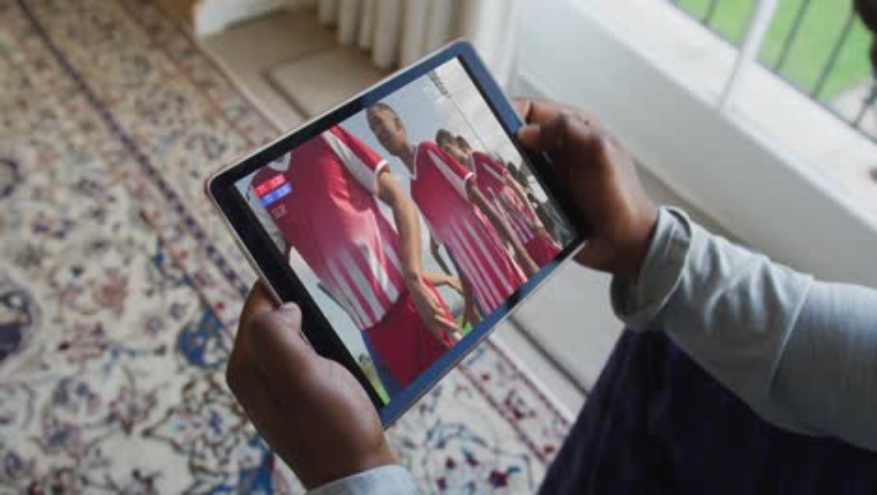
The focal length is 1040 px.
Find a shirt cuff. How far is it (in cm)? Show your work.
Location: (654, 272)
Endpoints: (626, 325), (684, 212)
Size in the image = √((684 - 626)² + (325 - 212)²) = 127 px
Actual size ≈ 9.1 cm
Depth = focal length × actual size / size in the image = 1040 × 9.1 / 127 = 74.5 cm
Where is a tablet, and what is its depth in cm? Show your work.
Location: (401, 222)
Endpoints: (278, 300), (518, 147)
Size in the image = √((518 - 278)² + (300 - 147)²) = 285 px
Actual size ≈ 19.4 cm
Depth = focal length × actual size / size in the image = 1040 × 19.4 / 285 = 70.8 cm
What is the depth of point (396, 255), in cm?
70.0
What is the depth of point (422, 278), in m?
0.70
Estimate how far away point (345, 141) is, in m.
0.69
